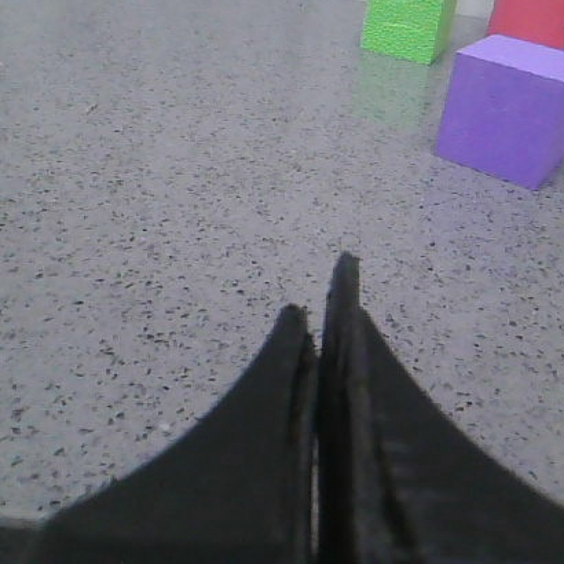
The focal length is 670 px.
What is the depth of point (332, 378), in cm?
10.3
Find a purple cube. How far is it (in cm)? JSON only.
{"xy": [515, 96], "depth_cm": 34.1}
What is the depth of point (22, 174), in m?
0.298
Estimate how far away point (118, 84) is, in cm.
40.9
